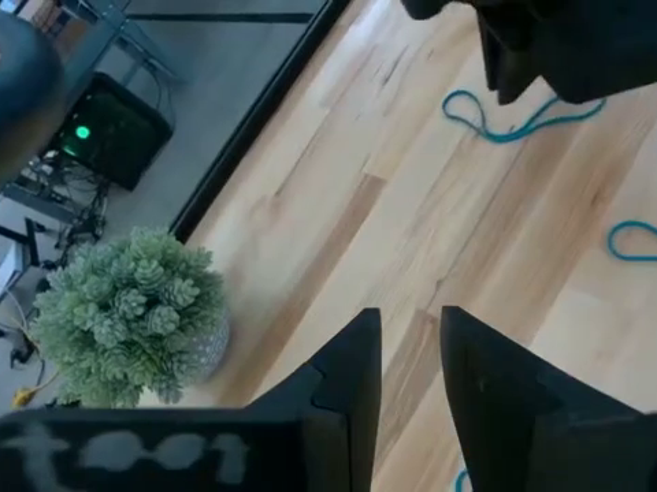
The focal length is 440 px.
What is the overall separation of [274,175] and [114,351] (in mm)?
248

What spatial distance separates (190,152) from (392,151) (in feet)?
7.670

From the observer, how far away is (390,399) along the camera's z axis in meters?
0.303

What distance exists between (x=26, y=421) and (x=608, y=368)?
0.883 ft

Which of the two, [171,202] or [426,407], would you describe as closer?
[426,407]

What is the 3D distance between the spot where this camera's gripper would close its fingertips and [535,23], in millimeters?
169

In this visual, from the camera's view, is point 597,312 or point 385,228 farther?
point 385,228

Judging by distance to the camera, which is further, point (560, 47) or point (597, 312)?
point (597, 312)

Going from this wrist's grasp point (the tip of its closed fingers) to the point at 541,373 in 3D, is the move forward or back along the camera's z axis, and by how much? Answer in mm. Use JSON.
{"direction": "back", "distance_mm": 40}

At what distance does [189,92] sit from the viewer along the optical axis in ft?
9.552

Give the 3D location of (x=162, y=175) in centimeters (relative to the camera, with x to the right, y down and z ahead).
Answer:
(-93.8, -40.1, 262.9)

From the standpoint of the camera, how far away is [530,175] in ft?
1.015

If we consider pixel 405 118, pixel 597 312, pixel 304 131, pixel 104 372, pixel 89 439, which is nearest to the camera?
pixel 89 439

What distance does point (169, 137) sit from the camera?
108.93 inches

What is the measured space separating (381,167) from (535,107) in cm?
14.0

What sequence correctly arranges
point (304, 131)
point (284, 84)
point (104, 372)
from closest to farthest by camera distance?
point (104, 372), point (304, 131), point (284, 84)

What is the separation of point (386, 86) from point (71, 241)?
2.968 metres

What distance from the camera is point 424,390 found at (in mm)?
290

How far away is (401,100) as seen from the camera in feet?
1.399

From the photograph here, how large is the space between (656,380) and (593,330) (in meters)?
0.040

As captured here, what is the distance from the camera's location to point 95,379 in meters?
0.336

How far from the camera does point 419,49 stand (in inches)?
17.45

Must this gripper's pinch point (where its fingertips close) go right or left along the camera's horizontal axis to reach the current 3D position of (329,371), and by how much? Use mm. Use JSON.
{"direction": "left", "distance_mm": 21}

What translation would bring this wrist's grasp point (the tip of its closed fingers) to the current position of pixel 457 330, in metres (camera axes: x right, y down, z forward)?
(0.005, -0.003, -0.019)

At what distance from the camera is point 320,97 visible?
51.0cm

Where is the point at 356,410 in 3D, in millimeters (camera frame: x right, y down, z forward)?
(4, 23, 61)

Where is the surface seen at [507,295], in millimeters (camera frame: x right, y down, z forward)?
(118, 33, 283)
